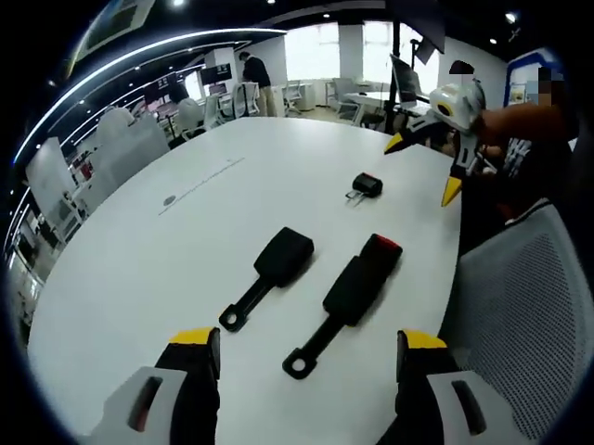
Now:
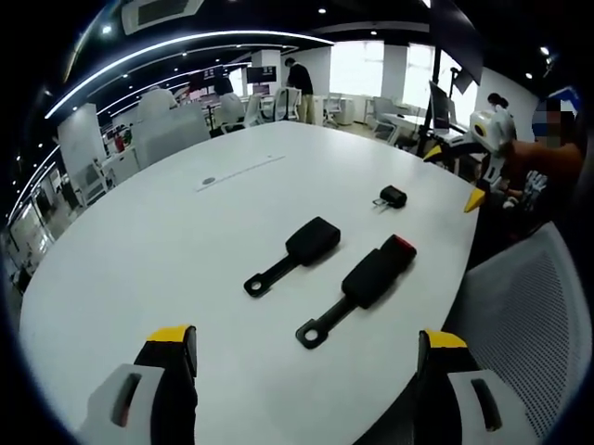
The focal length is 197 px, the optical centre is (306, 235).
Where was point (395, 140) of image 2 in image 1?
[361, 119]
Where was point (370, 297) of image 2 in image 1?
[357, 312]
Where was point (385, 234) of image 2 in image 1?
[364, 235]
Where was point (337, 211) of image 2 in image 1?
[308, 213]
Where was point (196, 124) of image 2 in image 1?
[155, 137]
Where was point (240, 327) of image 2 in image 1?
[225, 366]
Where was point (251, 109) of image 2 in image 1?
[209, 111]
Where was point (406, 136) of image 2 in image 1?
[371, 113]
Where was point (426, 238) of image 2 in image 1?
[410, 229]
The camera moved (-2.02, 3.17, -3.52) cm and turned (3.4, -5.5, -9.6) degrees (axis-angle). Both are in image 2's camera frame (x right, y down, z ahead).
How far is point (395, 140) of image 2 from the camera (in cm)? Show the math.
Same point in image 1: (361, 119)
Lens distortion: too large to triangulate
Depth ≈ 182.3 cm
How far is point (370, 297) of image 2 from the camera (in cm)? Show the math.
Same point in image 1: (357, 312)
Lens distortion: too large to triangulate
Depth ≈ 21.5 cm
